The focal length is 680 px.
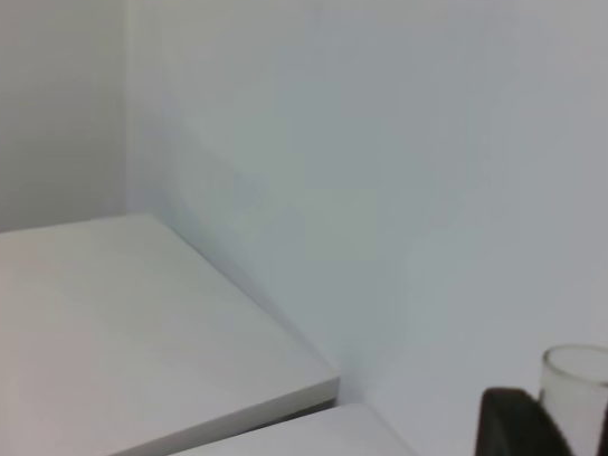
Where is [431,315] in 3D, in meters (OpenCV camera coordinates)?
(0.118, 0.081, 0.624)

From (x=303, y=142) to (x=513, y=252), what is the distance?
0.928ft

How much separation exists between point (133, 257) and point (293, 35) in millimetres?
378

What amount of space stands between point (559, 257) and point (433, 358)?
0.569ft

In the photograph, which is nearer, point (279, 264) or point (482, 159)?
point (482, 159)

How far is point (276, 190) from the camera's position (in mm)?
802

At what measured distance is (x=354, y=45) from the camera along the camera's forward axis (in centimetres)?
64.3

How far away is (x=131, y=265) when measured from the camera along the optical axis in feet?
2.935

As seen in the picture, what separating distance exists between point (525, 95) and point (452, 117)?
0.074 m

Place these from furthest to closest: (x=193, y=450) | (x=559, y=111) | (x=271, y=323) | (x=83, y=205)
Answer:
(x=83, y=205) → (x=271, y=323) → (x=193, y=450) → (x=559, y=111)

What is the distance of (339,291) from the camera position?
731mm

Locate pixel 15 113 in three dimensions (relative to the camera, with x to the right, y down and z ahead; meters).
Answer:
(-0.430, -0.170, 1.022)

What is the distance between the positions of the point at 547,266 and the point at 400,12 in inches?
9.59

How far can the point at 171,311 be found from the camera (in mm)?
818

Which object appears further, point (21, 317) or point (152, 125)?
point (152, 125)

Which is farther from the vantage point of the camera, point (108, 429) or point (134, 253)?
point (134, 253)

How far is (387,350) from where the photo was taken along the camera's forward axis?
0.682 metres

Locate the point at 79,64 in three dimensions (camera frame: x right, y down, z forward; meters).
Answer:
(-0.338, -0.246, 1.040)

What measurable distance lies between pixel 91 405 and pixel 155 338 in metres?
0.127

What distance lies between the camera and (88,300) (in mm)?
811

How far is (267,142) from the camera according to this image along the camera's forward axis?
0.800m

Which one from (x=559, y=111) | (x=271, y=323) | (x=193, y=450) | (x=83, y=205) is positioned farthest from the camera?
(x=83, y=205)

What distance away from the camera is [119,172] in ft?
3.775
